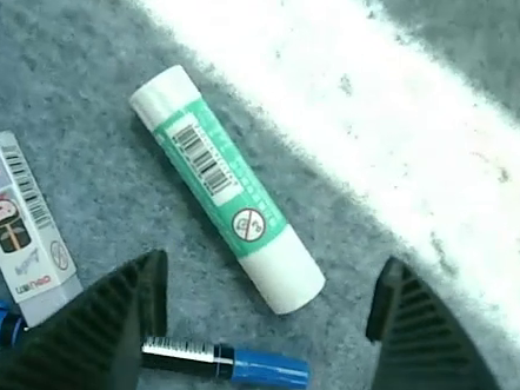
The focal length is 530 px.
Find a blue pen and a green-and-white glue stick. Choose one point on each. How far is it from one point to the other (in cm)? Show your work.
Blue pen: pixel (221, 362), depth ≈ 17.0 cm
Green-and-white glue stick: pixel (228, 187), depth ≈ 15.7 cm
Difference in the image plane ≈ 5.6 cm
Depth difference = 17.0 - 15.7 = 1.3 cm
Total distance = sqrt(difference in the image plane^2 + depth difference^2) = sqrt(5.6^2 + 1.3^2) = 5.7 cm
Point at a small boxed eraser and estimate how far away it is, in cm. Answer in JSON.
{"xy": [14, 217], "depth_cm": 16.0}
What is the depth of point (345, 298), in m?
0.178
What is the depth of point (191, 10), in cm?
17.3
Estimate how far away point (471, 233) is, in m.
0.177
